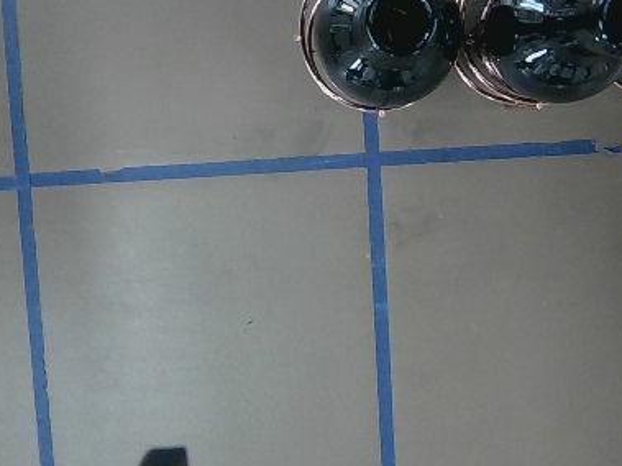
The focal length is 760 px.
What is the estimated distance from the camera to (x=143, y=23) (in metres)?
0.522

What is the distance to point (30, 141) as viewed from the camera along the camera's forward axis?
0.540 metres

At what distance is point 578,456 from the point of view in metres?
0.543

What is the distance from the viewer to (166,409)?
56.0cm

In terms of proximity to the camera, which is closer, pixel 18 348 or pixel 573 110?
pixel 573 110

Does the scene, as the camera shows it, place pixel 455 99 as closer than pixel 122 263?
Yes

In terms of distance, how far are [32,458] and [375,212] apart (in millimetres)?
303

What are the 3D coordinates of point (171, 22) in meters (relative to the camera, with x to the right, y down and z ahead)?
(-0.095, -0.144, 0.520)

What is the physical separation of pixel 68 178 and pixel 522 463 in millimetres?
378

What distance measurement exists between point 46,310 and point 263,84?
221mm

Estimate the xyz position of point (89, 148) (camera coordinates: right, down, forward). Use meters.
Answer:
(-0.153, -0.059, 0.537)

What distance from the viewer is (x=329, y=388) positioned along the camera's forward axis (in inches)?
21.61

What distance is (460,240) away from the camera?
52.7 cm

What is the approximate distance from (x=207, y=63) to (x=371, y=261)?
7.00 inches

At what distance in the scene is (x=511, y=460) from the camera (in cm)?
54.7

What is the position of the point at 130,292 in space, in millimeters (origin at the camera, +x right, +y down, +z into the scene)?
(-126, 42, 550)

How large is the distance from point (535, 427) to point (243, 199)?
261mm

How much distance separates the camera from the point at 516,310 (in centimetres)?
53.1

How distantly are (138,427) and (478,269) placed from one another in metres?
0.266

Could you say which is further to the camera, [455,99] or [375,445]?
[375,445]

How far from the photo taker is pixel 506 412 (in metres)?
0.542
